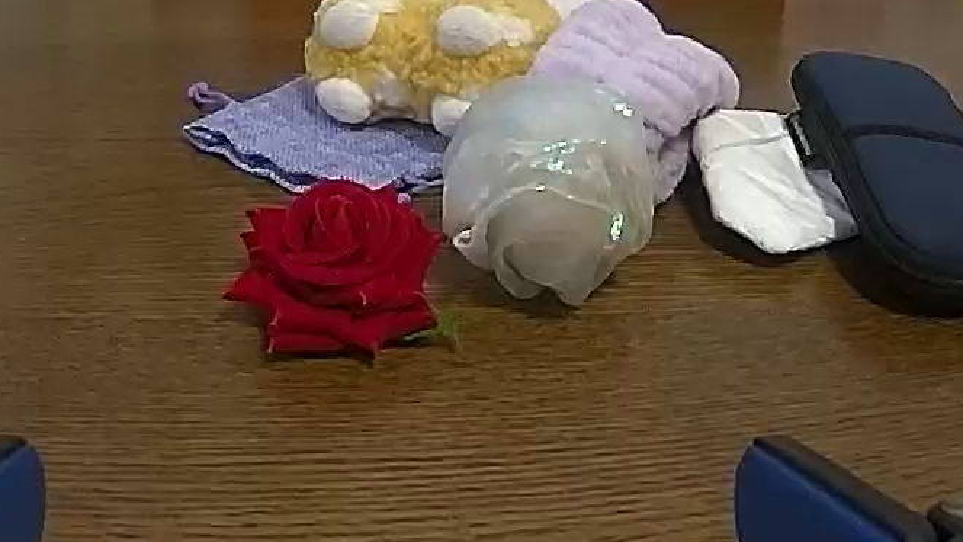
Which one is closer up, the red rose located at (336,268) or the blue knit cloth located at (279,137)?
the red rose
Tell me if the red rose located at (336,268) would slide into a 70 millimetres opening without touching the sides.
yes
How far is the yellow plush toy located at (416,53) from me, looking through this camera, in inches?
approx. 15.4 inches
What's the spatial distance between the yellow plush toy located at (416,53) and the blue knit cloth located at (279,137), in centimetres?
approx. 5.9 centimetres
